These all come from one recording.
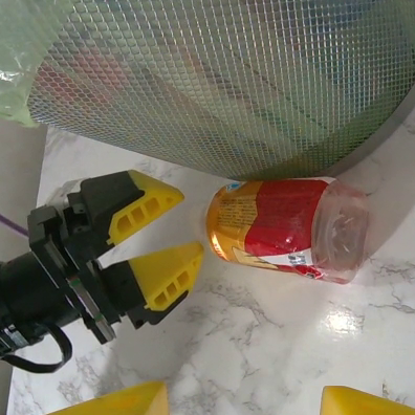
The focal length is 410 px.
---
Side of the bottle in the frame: right.
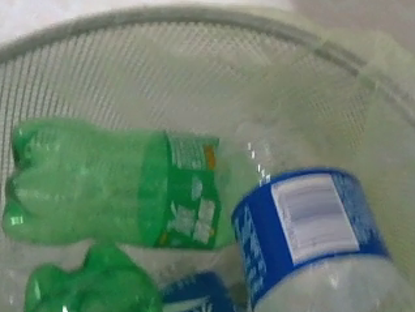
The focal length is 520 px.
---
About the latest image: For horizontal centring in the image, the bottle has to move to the right.
